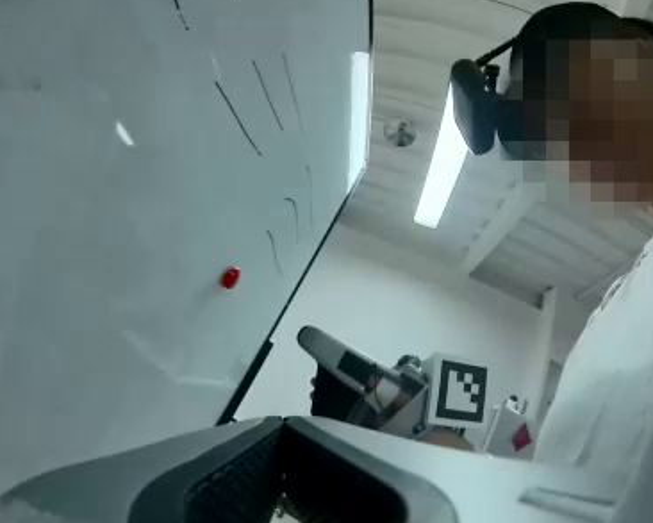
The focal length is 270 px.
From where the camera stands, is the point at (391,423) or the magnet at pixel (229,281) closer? The point at (391,423).
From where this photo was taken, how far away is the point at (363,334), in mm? About 2480 millimeters.
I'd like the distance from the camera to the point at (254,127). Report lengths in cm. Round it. About 25 centimeters.
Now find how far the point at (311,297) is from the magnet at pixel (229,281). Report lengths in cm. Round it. About 231 centimeters.
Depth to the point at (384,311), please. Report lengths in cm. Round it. About 262 centimeters.
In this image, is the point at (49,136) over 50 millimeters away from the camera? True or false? True.
